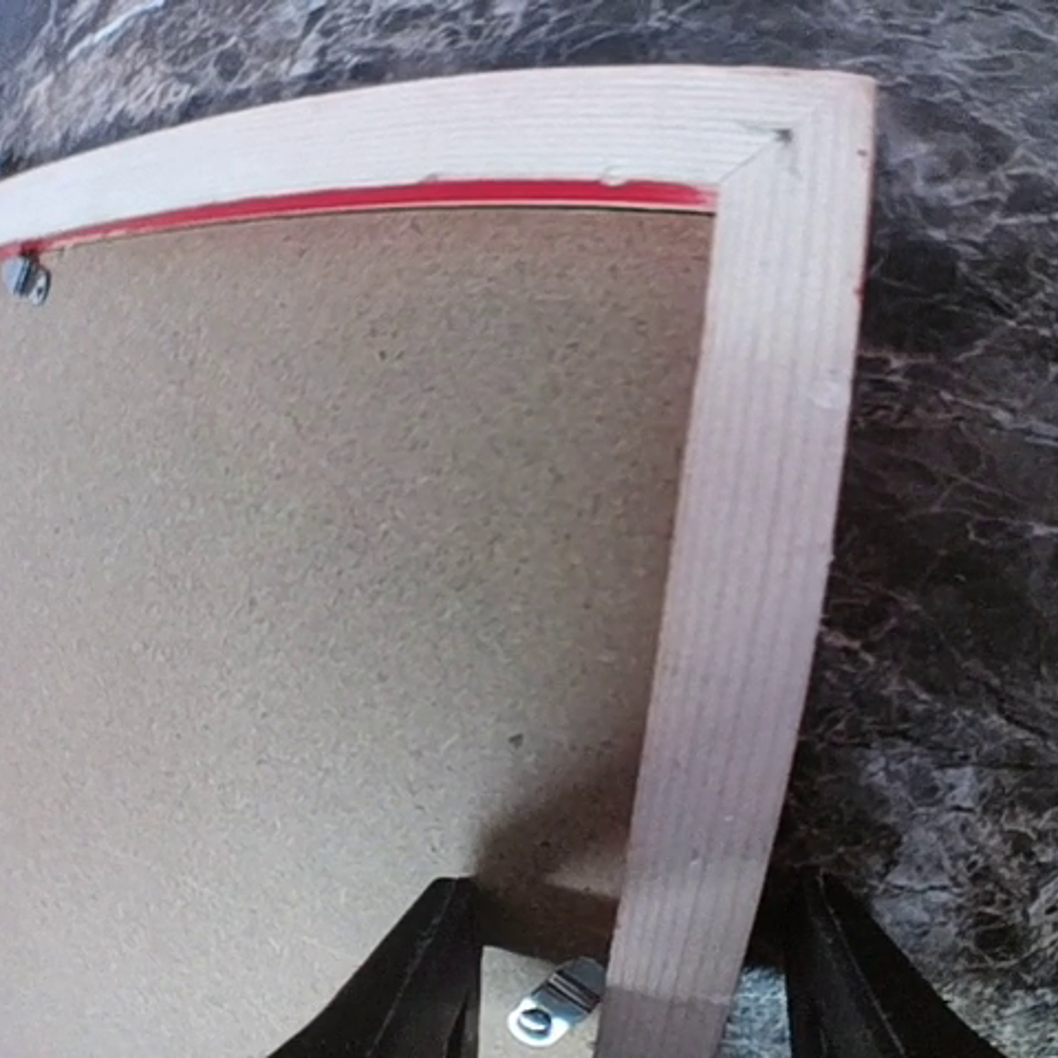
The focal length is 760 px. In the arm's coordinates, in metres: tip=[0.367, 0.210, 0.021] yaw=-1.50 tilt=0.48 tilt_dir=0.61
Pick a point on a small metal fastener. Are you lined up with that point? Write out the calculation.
Small metal fastener: at (571, 990)
Spot straight below the gripper: (635, 913)
Error right in the picture ≈ -0.009 m
Error up in the picture ≈ -0.013 m
Picture right, in the arm's axes = (cos(yaw), sin(yaw)) = (cos(-1.50), sin(-1.50)) = (0.071, -0.997)
Picture up, in the arm's axes = (-sin(yaw), cos(yaw)) = (0.997, 0.071)
Move = error right × picture right + error up × picture up = -0.009 × (0.071, -0.997) + (-0.013) × (0.997, 0.071) = (-0.014, 0.008) m
Goal = tip + move = (0.367, 0.210) + (-0.014, 0.008) = (0.353, 0.218) m
Distance to move = √((-0.014)² + 0.008²) = 0.016 m
Lined up (within 0.02 m)? 0.016 < 0.02, so yes
